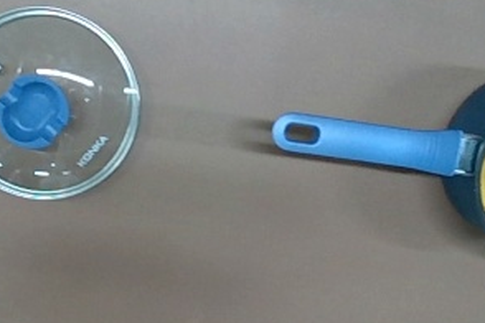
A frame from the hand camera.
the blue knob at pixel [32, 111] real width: 5.4 cm
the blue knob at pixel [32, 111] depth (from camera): 52.4 cm
